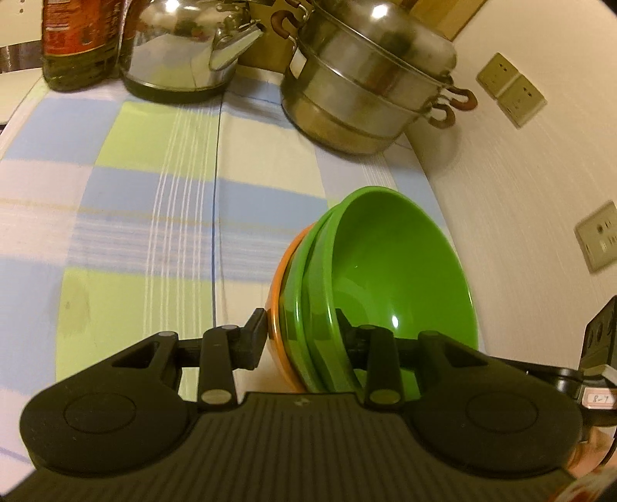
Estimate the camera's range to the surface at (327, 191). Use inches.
17.7 in, roughly.
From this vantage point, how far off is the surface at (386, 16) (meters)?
The depth is 0.305 m.
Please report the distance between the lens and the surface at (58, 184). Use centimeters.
Around 26.6 cm.
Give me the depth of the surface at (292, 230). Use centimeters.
I'd estimate 38.2 cm.
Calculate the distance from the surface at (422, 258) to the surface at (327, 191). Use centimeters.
They're about 26.6 cm apart.
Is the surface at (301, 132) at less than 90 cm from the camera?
Yep
